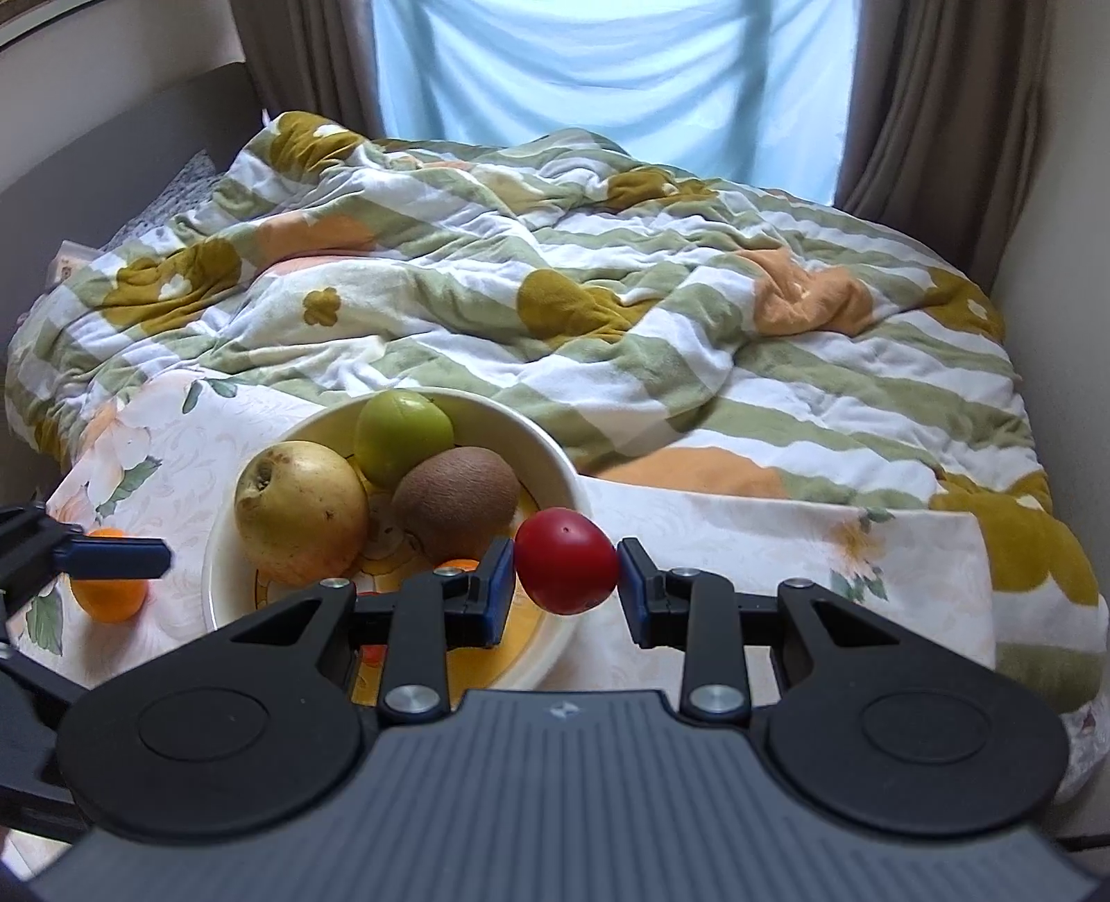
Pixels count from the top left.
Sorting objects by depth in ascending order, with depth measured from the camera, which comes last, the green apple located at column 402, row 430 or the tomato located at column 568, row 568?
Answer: The green apple.
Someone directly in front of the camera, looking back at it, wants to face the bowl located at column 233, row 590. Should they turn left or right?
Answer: Right.
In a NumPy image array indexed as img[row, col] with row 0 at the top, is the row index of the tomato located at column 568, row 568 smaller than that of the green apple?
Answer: No.
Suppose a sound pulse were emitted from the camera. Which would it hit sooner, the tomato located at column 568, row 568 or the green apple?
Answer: The tomato.
